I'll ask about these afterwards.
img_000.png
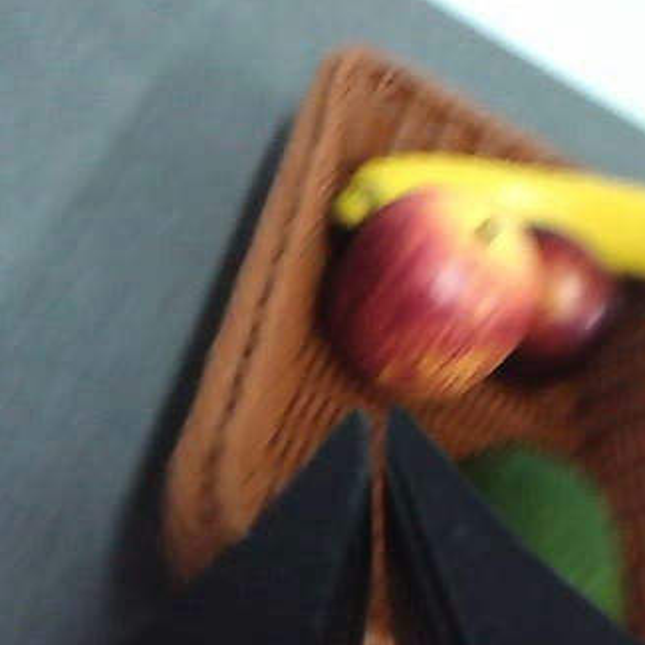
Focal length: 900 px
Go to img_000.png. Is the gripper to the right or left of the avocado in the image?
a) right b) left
b)
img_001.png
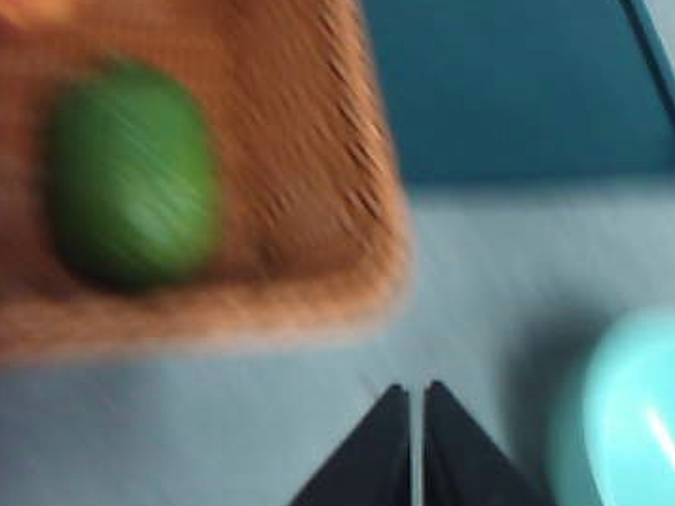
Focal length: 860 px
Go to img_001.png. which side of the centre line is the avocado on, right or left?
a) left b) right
a)
